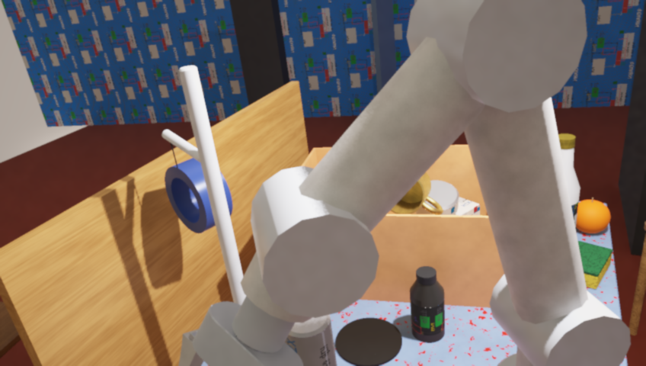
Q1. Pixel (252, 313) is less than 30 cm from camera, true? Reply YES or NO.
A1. NO

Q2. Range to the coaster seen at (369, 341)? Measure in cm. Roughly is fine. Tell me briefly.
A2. In camera coordinates, the coaster seen at (369, 341) has a depth of 77 cm.

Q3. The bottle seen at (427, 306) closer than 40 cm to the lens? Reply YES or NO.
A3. NO

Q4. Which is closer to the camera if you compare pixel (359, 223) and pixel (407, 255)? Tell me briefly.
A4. Weighing pixel (359, 223) against pixel (407, 255) for camera distance, the nearer is pixel (359, 223).

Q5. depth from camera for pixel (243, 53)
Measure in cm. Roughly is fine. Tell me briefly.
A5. The range from the camera to pixel (243, 53) is 241 cm.

